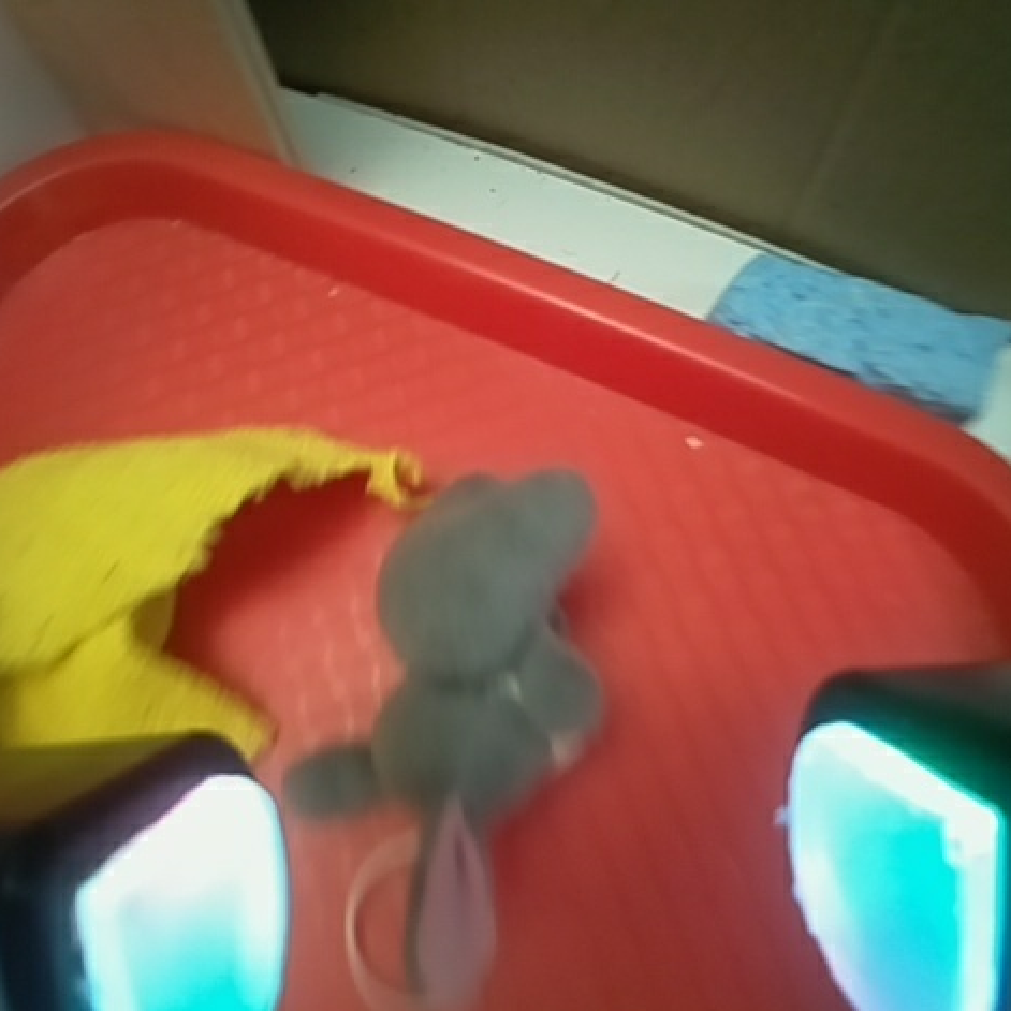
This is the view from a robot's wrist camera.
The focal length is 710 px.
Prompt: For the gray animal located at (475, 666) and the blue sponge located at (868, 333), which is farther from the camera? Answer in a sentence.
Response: Looking at the gray animal located at (475, 666) and the blue sponge located at (868, 333), the one further back is the blue sponge.

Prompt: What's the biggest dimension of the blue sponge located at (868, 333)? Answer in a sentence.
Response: In the real world, the longest dimension of the blue sponge located at (868, 333) is about 6.3 cm.

